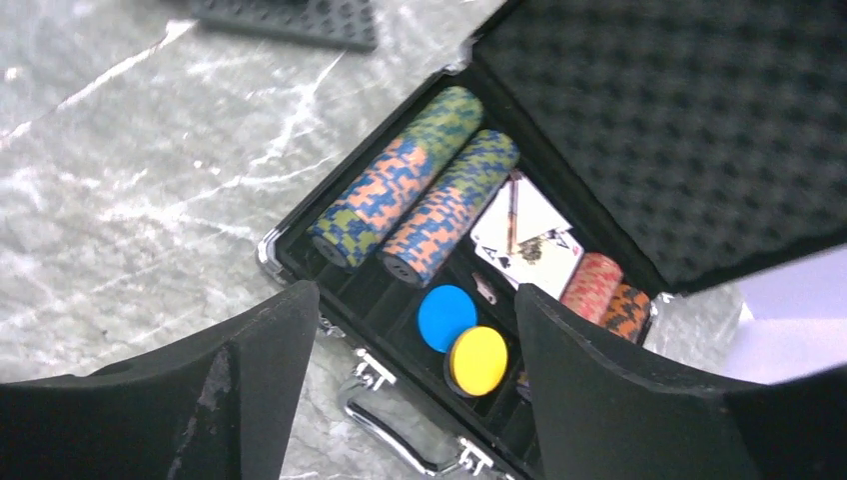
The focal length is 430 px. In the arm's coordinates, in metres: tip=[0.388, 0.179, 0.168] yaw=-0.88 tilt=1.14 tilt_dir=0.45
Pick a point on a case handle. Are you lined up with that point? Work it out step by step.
Case handle: at (372, 375)
Going straight down, the gripper lands at: (326, 308)
Error right in the image ≈ 0.033 m
Error up in the image ≈ -0.040 m
Image right, in the arm's axes = (cos(yaw), sin(yaw)) = (cos(-0.88), sin(-0.88)) = (0.637, -0.771)
Image up, in the arm's axes = (-sin(yaw), cos(yaw)) = (0.771, 0.637)
Move = error right × image right + error up × image up = 0.033 × (0.637, -0.771) + (-0.040) × (0.771, 0.637) = (-0.010, -0.051) m
Goal = tip + move = (0.388, 0.179) + (-0.010, -0.051) = (0.378, 0.128) m
Length of the move = √((-0.010)² + (-0.051)²) = 0.052 m
Lined up (within 0.02 m)? 0.052 ≥ 0.02, so no
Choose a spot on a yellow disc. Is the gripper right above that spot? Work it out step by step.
Yellow disc: at (477, 354)
Going straight down, the gripper lands at: (326, 308)
Error right in the image ≈ 0.119 m
Error up in the image ≈ -0.030 m
Image right, in the arm's axes = (cos(yaw), sin(yaw)) = (cos(-0.88), sin(-0.88)) = (0.637, -0.771)
Image up, in the arm's axes = (-sin(yaw), cos(yaw)) = (0.771, 0.637)
Move = error right × image right + error up × image up = 0.119 × (0.637, -0.771) + (-0.030) × (0.771, 0.637) = (0.053, -0.111) m
Goal = tip + move = (0.388, 0.179) + (0.053, -0.111) = (0.441, 0.068) m
Length of the move = √(0.053² + (-0.111)²) = 0.123 m
Lined up (within 0.02 m)? 0.123 ≥ 0.02, so no
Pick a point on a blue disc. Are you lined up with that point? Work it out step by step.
Blue disc: at (448, 310)
Going straight down, the gripper lands at: (326, 308)
Error right in the image ≈ 0.099 m
Error up in the image ≈ 0.002 m
Image right, in the arm's axes = (cos(yaw), sin(yaw)) = (cos(-0.88), sin(-0.88)) = (0.637, -0.771)
Image up, in the arm's axes = (-sin(yaw), cos(yaw)) = (0.771, 0.637)
Move = error right × image right + error up × image up = 0.099 × (0.637, -0.771) + 0.002 × (0.771, 0.637) = (0.065, -0.075) m
Goal = tip + move = (0.388, 0.179) + (0.065, -0.075) = (0.453, 0.104) m
Length of the move = √(0.065² + (-0.075)²) = 0.099 m
Lined up (within 0.02 m)? 0.099 ≥ 0.02, so no
